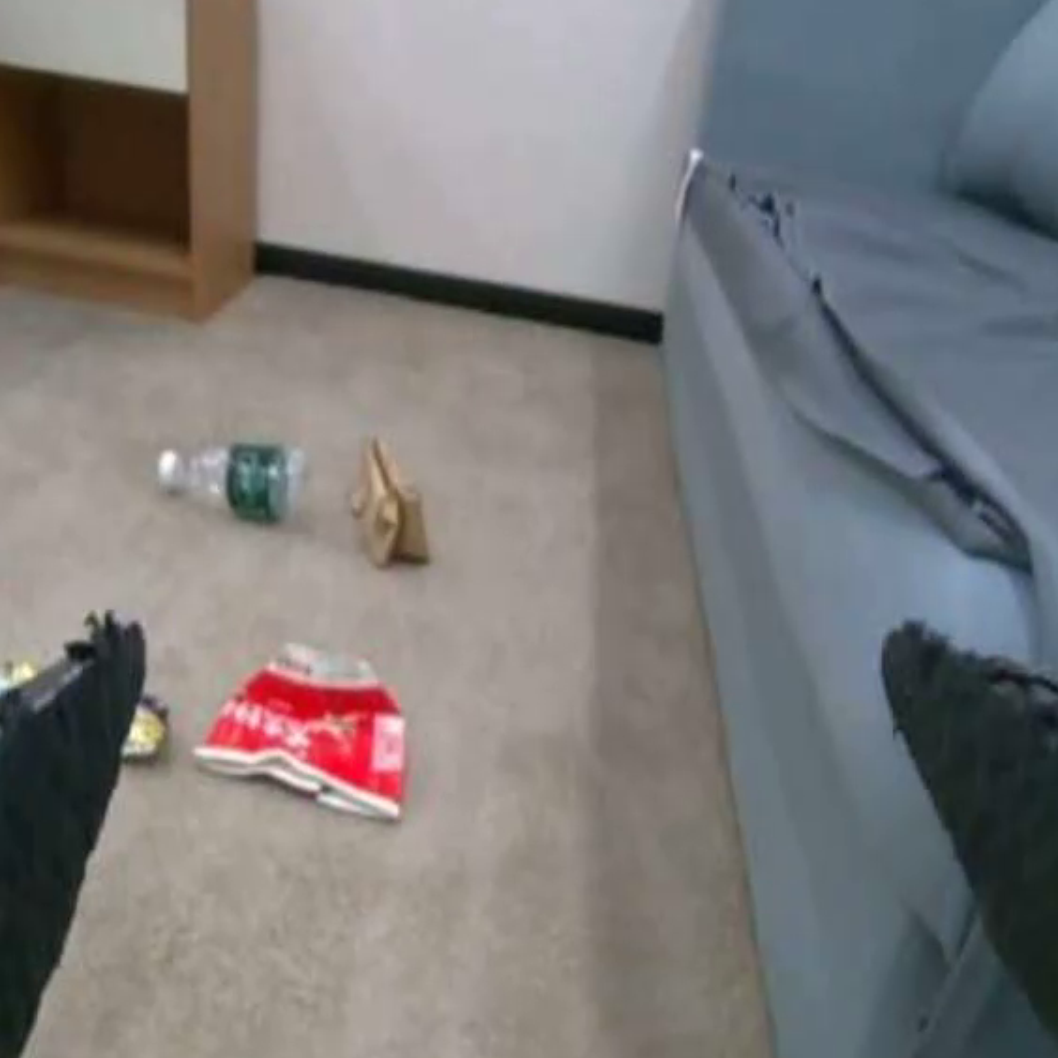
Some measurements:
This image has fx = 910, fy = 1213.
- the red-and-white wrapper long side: 15cm
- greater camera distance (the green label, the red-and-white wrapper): The green label
